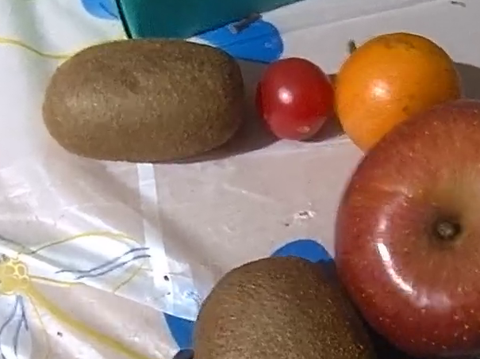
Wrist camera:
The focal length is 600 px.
Prompt: If the arm carries something sideways from the cherry tomato at column 294, row 93 to the brown kiwi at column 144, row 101, which direction does it move across the picture, left or right?
Response: left

Prompt: Working leftmost-first in the camera view, which should be grasped before the other, the cherry tomato at column 294, row 93 or the brown kiwi?
Response: the brown kiwi

